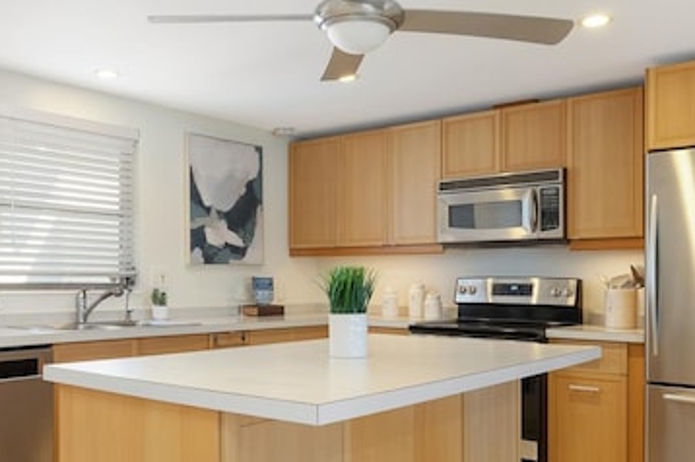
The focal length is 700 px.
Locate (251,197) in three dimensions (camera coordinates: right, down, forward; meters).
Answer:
(-0.70, -0.24, 5.04)

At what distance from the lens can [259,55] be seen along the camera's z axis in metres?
3.46

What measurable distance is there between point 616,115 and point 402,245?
4.98 feet

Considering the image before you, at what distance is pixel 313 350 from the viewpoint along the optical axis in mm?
2416

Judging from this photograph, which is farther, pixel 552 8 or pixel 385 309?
pixel 385 309

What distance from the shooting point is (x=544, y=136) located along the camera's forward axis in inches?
169

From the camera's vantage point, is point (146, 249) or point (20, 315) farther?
point (146, 249)

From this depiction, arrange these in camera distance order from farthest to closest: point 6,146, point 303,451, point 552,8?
1. point 6,146
2. point 552,8
3. point 303,451

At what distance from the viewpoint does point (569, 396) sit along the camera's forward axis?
3827 mm

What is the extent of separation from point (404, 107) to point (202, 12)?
6.46 ft

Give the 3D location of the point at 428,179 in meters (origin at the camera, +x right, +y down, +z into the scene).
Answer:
(0.51, -0.33, 4.71)

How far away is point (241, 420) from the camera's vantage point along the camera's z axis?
1.55 metres

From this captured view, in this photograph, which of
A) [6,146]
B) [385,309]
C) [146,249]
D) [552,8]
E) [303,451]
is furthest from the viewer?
[385,309]

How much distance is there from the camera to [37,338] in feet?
9.53

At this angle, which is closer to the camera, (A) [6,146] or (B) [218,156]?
(A) [6,146]

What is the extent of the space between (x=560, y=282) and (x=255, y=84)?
2.17m

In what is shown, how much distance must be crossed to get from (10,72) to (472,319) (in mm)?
3114

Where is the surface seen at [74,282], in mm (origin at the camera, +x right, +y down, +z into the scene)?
(-1560, 292, 3841)

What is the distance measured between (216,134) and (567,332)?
101 inches

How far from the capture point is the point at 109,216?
411 cm

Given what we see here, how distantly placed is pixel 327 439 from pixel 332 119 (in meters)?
3.35

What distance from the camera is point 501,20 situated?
2251 mm

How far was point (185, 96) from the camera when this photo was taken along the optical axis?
4149mm
